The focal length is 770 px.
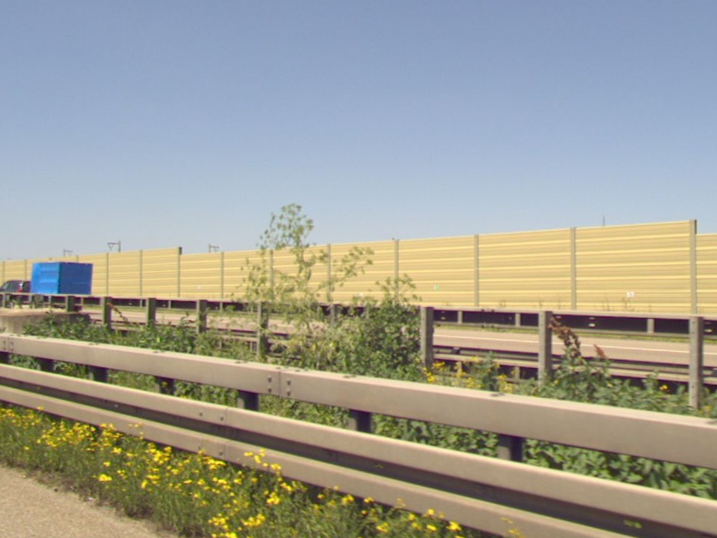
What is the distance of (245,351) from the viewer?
8.78 m

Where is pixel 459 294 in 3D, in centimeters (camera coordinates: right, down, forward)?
(466, 113, 3476)

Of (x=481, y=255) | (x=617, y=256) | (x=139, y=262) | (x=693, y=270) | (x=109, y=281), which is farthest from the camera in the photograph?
(x=139, y=262)

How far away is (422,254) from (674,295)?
12628 mm

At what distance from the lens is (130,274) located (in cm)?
5700

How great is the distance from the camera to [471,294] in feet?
112

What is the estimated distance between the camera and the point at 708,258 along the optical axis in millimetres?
26396

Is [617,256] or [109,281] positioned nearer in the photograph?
[617,256]

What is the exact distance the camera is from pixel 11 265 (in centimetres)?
7277

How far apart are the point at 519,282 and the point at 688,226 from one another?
302 inches

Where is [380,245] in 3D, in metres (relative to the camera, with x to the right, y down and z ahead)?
(1.17, -1.14, 38.54)

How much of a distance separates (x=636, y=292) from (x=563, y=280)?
10.7 feet

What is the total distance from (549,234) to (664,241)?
16.6ft

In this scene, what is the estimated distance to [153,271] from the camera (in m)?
54.6

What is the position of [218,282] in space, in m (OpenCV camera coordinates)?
(-8.59, 0.77, 48.96)

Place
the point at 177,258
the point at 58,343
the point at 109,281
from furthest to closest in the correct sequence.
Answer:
the point at 177,258, the point at 109,281, the point at 58,343

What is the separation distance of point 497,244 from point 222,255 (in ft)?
69.2

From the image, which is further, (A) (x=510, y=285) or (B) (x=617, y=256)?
(A) (x=510, y=285)

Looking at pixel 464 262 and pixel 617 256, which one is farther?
pixel 464 262

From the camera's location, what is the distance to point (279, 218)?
8.04m

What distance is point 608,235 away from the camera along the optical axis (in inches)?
1154

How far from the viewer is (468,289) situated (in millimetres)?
34357

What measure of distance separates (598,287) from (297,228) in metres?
23.3
